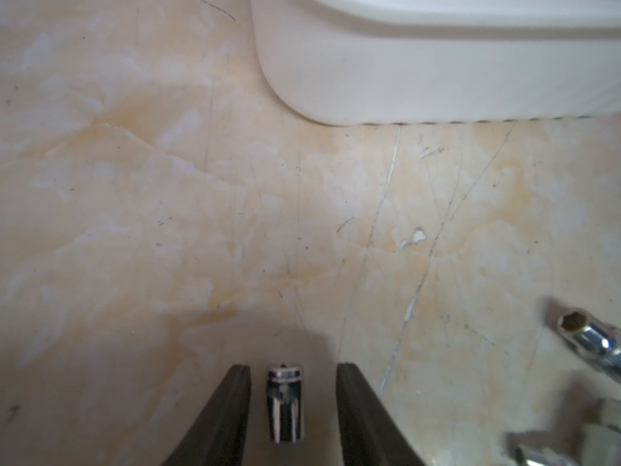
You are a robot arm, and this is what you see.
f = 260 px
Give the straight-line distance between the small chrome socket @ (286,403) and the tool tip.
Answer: 0.8cm
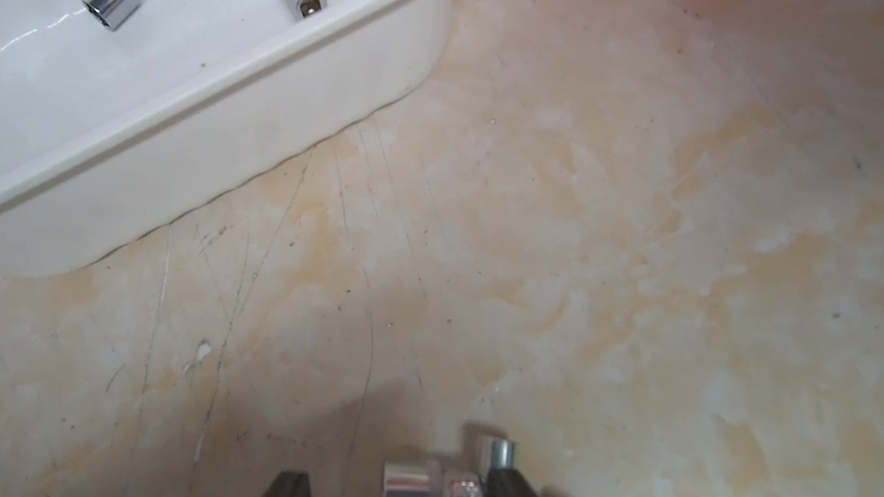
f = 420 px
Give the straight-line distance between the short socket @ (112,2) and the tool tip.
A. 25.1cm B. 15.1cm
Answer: A.
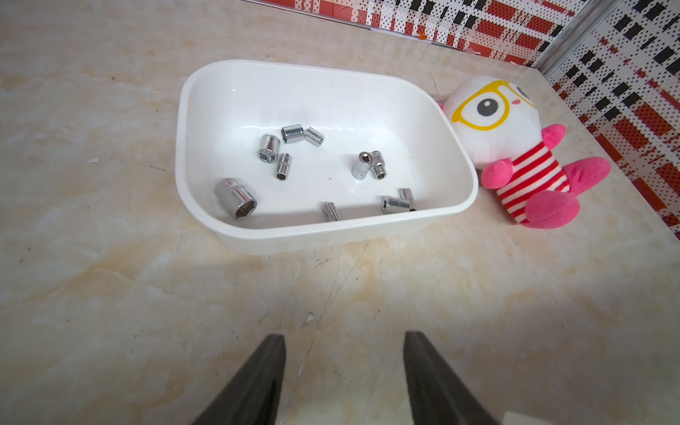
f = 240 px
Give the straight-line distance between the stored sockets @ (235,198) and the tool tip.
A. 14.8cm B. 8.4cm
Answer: A.
